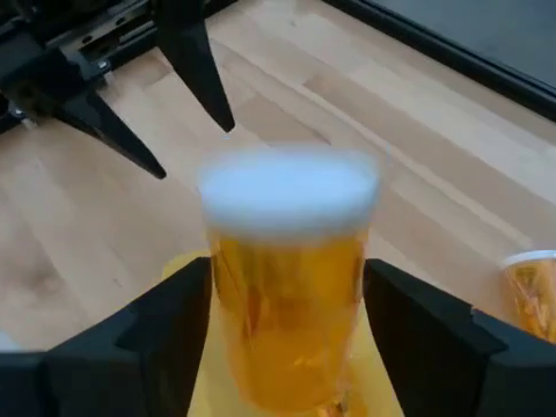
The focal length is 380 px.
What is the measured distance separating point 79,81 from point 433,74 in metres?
0.42

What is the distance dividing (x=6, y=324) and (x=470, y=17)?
2.18 metres

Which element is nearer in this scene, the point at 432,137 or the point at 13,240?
the point at 13,240

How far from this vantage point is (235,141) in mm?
405

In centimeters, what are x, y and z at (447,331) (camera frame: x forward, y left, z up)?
(6.8, -3.0, -2.2)

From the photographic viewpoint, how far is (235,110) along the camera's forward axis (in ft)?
1.41

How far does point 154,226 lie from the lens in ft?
1.15

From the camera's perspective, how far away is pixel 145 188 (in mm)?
374

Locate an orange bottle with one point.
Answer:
[290, 289]

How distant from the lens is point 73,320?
30.4cm

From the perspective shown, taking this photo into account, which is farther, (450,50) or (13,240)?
(450,50)

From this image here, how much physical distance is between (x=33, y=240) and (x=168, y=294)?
339mm

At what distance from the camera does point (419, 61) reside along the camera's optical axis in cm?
47.2

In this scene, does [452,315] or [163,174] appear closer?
[452,315]

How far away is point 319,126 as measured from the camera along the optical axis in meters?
0.42

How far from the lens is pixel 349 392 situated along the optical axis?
24.8 centimetres

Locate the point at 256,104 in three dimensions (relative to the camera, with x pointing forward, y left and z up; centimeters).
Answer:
(43.4, 2.6, 12.1)

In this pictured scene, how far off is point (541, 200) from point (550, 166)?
48mm
